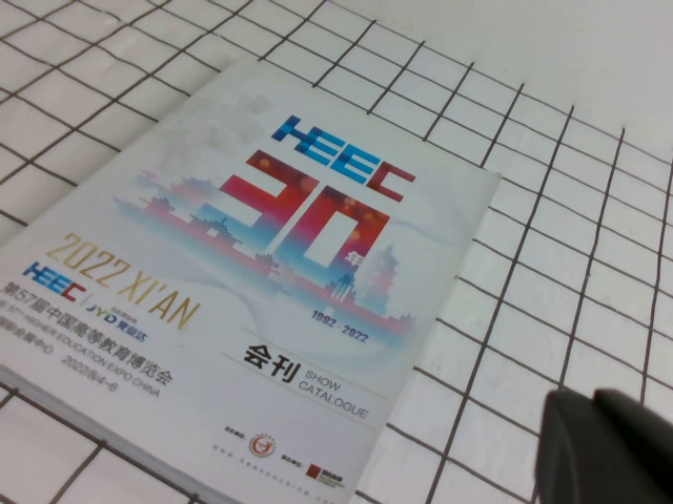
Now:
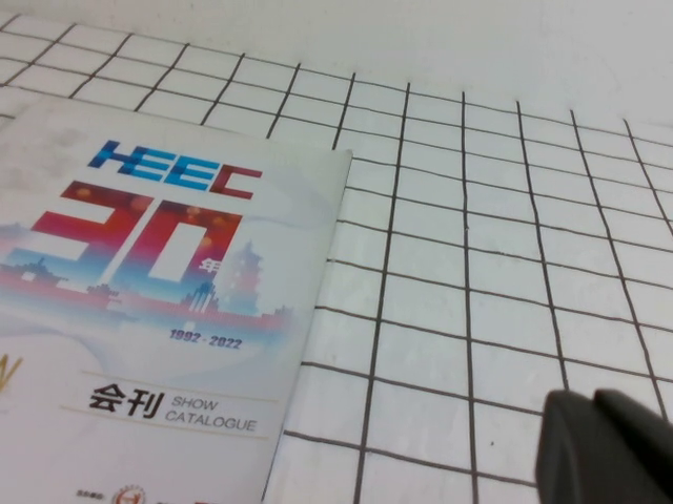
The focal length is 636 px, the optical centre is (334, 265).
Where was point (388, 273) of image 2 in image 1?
[503, 302]
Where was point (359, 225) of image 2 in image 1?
[488, 247]
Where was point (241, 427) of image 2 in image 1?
[355, 413]
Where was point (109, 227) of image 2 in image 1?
[280, 201]
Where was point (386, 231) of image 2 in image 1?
[511, 259]
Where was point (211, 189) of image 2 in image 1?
[368, 184]
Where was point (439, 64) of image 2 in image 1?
[608, 96]
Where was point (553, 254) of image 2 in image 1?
[662, 323]
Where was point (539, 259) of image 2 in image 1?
[648, 325]
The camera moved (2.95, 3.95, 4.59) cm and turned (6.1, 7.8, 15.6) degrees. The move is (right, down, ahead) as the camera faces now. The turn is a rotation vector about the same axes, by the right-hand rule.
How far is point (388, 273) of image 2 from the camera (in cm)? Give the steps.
Same point in image 1: (503, 302)
Lens distortion: small
With the camera's turn undone = (503, 302) rotated by (-6.1, -7.8, -15.6) degrees = (428, 333)
Shift in y = 333 - 273 = 60 px
Pixels from centre = 333 - 265 = 68 px
Depth = (focal length * move down - pixels from centre * move ahead) / shift = (636 * 3.95 - 68 * 4.59) / 60 = (2512.2 - 312.12) / 60 = 2200.08 / 60 = 36.7 cm
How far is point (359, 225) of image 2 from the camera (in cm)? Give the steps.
Same point in image 1: (488, 247)
Lens distortion: small
With the camera's turn undone = (488, 247) rotated by (-6.1, -7.8, -15.6) degrees = (399, 285)
Shift in y = 285 - 225 = 60 px
Pixels from centre = 285 - 265 = 20 px
Depth = (focal length * move down - pixels from centre * move ahead) / shift = (636 * 3.95 - 20 * 4.59) / 60 = (2512.2 - 91.8) / 60 = 2420.4 / 60 = 40.3 cm
